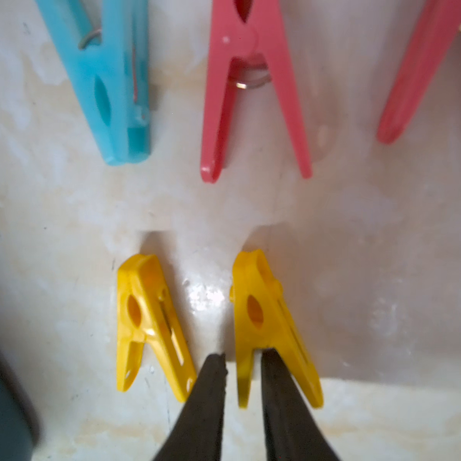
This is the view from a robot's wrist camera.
To carry the light blue clothespin @ [103, 55] over to the red clothespin @ [249, 45], should the arm head toward the right side of the frame?
A. yes
B. no

A. yes

If the image were flipped so that left becomes right, which side of the red clothespin @ [249, 45] would the light blue clothespin @ [103, 55] be on, left or right?
A. left
B. right

B. right

At a constant speed, which of the red clothespin @ [249, 45] or the yellow clothespin @ [146, 314] would the camera reach sooner if heading straight for it?
A. the yellow clothespin
B. the red clothespin

B. the red clothespin

Sorting the yellow clothespin @ [146, 314] and the red clothespin @ [249, 45] by pixel row counted from the top, largest first, which ends up first in the list: the red clothespin @ [249, 45] or the yellow clothespin @ [146, 314]?
A. the red clothespin
B. the yellow clothespin

B. the yellow clothespin

Would it be correct to say the yellow clothespin @ [146, 314] sits farther from the lens than the red clothespin @ [249, 45]?
A. yes
B. no

A. yes

